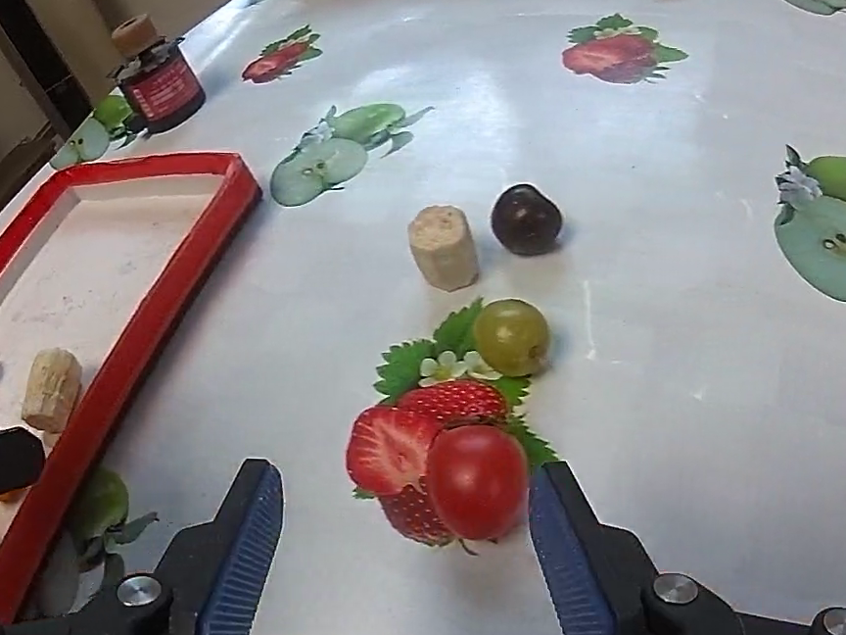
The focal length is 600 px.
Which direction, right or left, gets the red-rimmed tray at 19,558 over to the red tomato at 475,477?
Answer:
right
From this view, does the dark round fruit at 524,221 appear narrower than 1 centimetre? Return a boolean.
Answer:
false
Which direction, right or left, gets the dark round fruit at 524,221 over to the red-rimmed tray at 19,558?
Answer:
left
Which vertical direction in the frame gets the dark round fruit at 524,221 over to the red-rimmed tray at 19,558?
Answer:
down
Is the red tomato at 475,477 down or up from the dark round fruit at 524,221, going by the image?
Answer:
down
